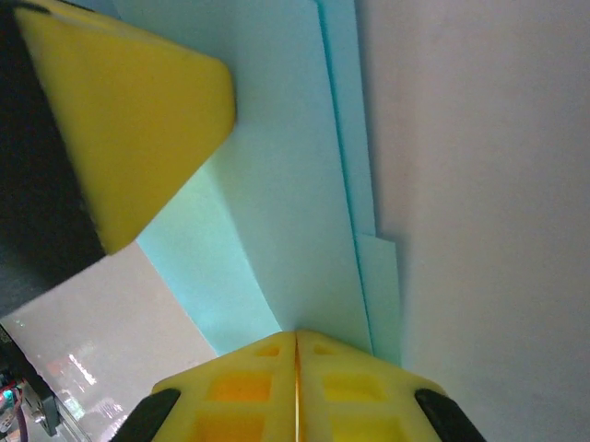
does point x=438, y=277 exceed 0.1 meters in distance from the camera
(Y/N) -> N
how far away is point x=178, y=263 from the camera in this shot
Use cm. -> 11.6 centimeters
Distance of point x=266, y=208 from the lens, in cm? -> 8.3 centimeters
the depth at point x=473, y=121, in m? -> 0.054 meters
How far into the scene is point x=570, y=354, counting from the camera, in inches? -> 2.3 inches
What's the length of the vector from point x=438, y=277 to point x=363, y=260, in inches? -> 0.6 inches
